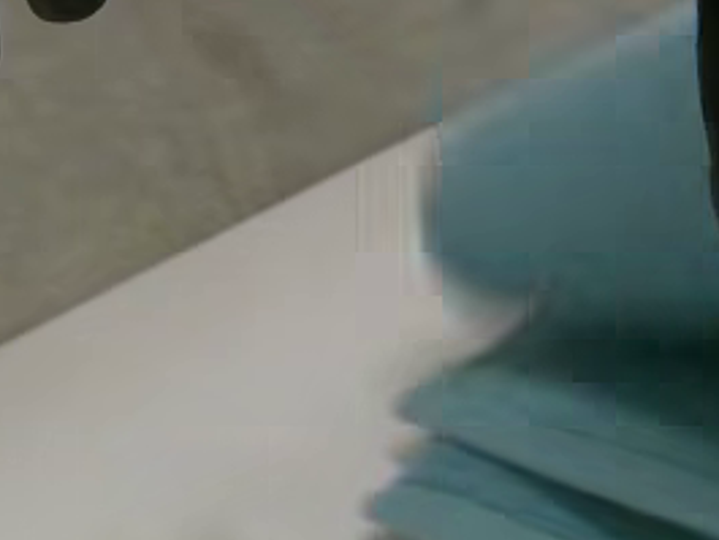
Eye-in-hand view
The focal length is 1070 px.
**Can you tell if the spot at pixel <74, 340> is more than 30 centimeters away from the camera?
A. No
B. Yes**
B

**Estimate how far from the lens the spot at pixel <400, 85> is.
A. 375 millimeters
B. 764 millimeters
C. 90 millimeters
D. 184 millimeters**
B

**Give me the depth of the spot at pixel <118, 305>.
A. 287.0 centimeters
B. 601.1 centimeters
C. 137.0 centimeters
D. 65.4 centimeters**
D

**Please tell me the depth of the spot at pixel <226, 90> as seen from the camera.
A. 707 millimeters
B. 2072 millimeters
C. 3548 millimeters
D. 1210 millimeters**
A

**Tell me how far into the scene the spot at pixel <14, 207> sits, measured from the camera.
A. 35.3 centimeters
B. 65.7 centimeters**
B

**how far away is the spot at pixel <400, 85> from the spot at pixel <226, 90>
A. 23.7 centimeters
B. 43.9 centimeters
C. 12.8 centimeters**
C

